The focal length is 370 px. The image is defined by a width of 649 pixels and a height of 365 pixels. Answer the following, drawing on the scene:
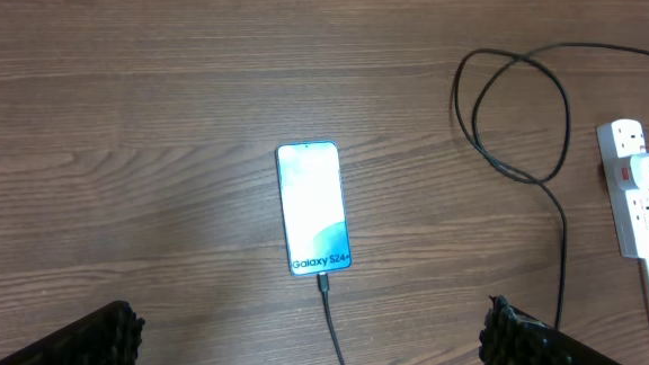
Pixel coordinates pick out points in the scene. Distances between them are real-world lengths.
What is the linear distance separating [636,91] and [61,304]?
865mm

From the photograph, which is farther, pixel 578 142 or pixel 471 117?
pixel 578 142

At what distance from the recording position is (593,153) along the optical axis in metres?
0.572

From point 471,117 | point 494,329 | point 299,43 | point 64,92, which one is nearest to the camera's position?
point 494,329

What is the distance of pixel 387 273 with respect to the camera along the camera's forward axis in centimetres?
46.3

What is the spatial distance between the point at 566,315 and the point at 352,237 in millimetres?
339

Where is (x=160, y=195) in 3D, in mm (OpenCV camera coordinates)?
(-185, 15, 408)

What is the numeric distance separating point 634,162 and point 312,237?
46.6cm

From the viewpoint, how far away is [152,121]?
416 mm

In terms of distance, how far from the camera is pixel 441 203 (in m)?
0.495

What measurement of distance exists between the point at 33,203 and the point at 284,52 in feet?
1.087

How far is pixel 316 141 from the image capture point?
46.2cm

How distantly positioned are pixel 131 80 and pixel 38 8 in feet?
0.410

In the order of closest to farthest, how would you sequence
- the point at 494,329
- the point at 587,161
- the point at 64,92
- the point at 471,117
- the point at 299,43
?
the point at 494,329, the point at 64,92, the point at 299,43, the point at 471,117, the point at 587,161

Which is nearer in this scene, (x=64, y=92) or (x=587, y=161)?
(x=64, y=92)

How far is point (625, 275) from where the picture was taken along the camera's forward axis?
1.827ft

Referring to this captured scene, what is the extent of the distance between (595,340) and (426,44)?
1.608ft

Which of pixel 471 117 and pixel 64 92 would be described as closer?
pixel 64 92

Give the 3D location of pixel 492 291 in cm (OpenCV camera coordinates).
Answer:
(22.8, 14.8, 49.8)

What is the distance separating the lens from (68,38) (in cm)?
40.5

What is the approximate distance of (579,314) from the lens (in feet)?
1.734

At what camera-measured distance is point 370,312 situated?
1.481ft

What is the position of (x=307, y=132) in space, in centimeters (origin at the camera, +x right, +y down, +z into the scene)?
(-2.2, -6.3, 46.1)
